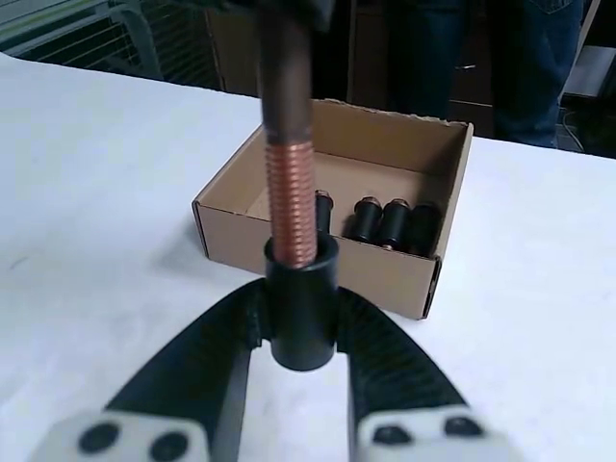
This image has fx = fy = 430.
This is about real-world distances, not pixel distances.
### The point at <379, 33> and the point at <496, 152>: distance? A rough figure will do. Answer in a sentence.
It's about 74 centimetres.

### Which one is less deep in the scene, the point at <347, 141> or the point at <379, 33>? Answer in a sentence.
The point at <347, 141> is closest.

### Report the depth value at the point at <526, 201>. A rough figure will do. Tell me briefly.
34 centimetres from the camera.

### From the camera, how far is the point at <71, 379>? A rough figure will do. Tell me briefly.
Maybe 23 centimetres.

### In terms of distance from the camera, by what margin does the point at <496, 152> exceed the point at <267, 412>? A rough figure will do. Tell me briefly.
18 centimetres, approximately.

